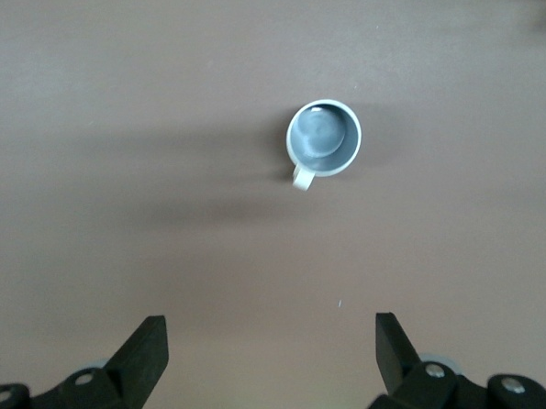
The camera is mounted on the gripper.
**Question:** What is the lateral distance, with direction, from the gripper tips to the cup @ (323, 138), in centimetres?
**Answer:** Right by 5.1 centimetres

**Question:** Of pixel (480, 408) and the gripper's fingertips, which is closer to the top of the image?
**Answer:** The gripper's fingertips

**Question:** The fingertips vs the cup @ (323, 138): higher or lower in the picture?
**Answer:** Lower

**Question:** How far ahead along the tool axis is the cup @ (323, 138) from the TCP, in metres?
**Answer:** Roughly 0.329 metres

